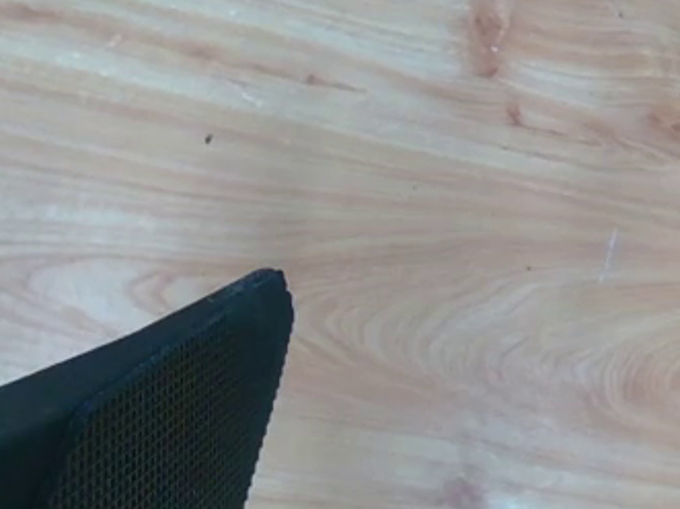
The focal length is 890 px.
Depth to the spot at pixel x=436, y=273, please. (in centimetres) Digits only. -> 32.8
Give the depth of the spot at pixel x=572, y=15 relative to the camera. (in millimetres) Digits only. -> 338
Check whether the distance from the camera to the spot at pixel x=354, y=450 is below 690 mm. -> yes
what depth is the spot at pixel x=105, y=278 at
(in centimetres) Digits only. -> 31.4
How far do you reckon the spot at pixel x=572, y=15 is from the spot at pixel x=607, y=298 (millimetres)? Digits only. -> 114
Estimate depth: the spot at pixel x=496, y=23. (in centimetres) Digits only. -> 33.4
